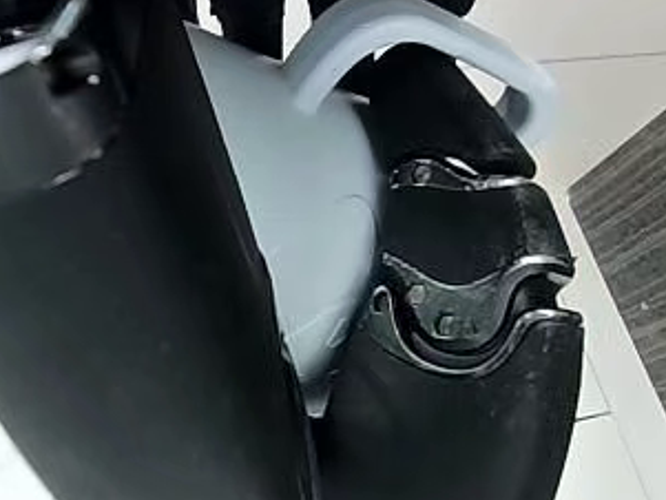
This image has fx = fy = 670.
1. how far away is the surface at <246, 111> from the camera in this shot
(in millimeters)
94 millimeters
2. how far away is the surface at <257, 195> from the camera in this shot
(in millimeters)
93 millimeters
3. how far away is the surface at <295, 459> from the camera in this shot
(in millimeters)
91 millimeters
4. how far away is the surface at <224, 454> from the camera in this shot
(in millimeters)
78 millimeters
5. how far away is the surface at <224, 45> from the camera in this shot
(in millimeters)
98 millimeters
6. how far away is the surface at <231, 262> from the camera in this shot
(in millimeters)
73 millimeters
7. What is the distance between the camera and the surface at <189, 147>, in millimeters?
65 millimeters
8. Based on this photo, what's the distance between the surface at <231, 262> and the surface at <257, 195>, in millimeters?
22 millimeters
